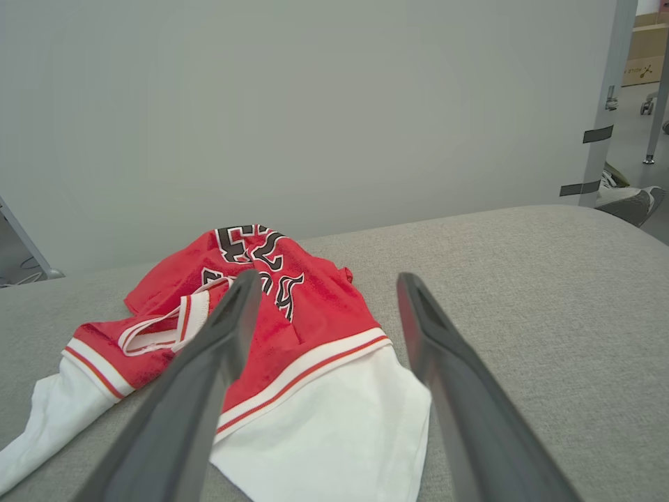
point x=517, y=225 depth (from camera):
0.42m.
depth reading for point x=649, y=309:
0.28m.
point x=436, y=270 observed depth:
0.36m.
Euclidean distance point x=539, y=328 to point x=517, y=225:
0.18m.
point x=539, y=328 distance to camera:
0.27m.
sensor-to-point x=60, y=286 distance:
0.47m.
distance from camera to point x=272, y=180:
0.64m.
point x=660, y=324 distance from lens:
0.26m.
